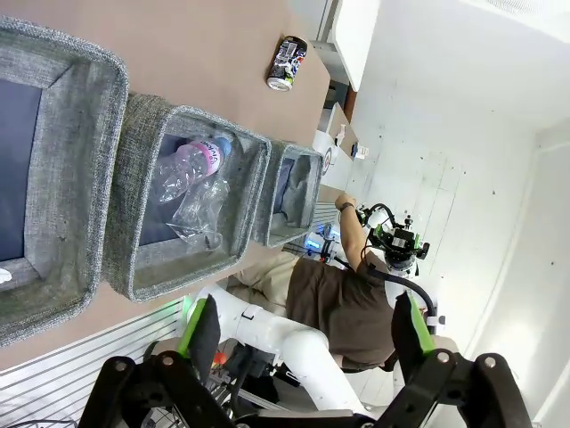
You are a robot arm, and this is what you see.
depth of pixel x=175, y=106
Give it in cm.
Estimated at 28.6 cm.
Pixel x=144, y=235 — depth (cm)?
It's about 41.7 cm away.
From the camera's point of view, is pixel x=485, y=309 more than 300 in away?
No
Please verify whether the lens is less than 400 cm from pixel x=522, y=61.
Yes
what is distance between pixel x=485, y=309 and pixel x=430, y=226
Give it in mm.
I get 1190 mm.
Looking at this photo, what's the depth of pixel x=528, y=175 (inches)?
Close to 112.9 in.
